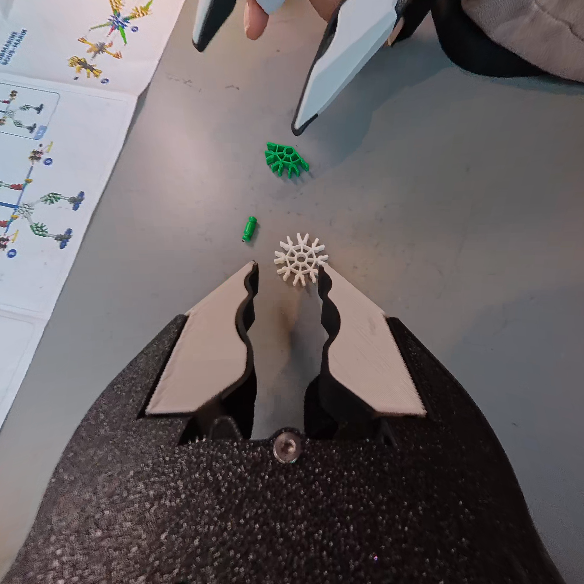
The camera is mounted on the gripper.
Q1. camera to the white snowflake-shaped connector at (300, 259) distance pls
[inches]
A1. roughly 7.1 in

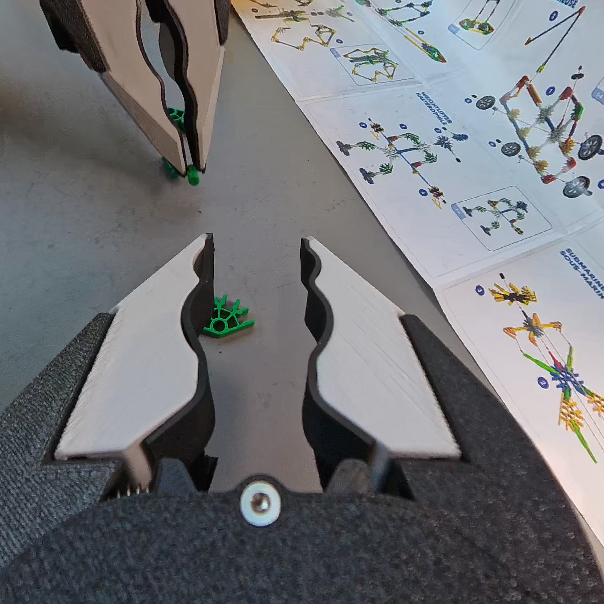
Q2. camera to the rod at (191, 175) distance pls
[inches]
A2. roughly 7.6 in

